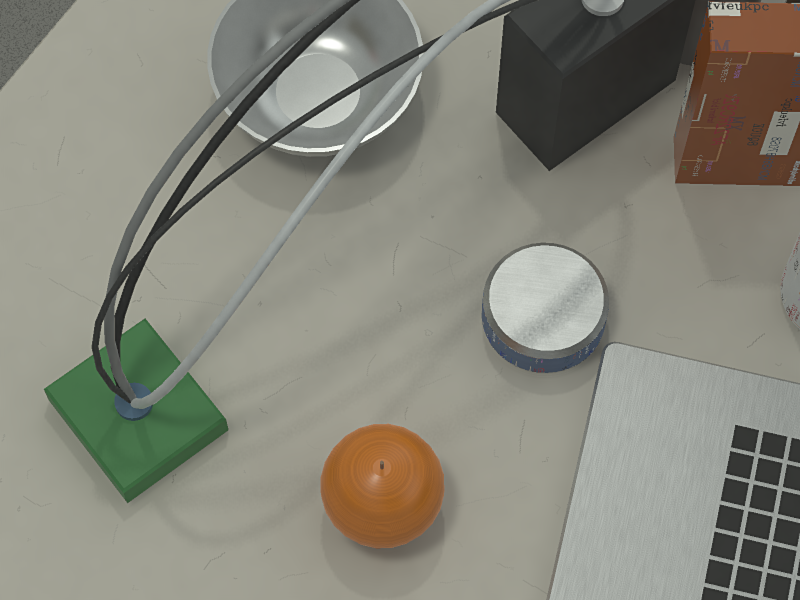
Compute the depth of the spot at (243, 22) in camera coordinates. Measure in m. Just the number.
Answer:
1.47
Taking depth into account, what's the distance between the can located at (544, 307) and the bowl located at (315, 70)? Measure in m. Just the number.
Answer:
0.26
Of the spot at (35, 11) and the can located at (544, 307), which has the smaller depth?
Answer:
can located at (544, 307)
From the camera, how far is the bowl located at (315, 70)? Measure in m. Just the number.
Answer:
1.49
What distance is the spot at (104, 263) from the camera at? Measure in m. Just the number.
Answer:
1.43
